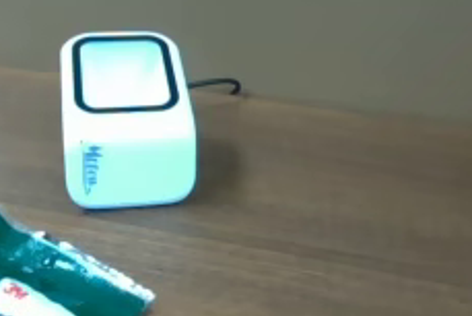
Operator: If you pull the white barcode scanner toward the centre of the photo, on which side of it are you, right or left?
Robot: right
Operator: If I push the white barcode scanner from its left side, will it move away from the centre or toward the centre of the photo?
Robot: toward the centre
